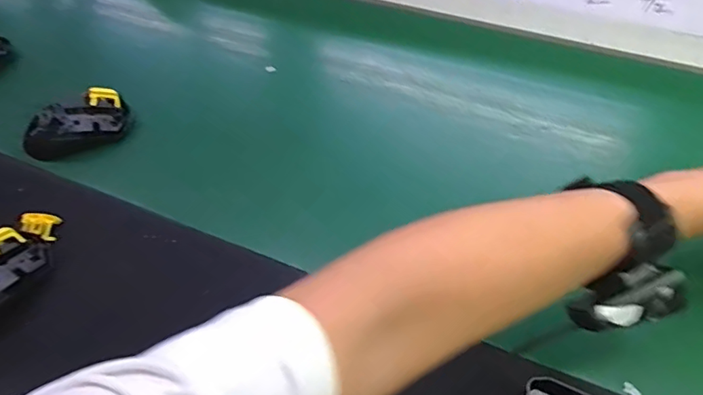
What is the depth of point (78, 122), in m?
0.565
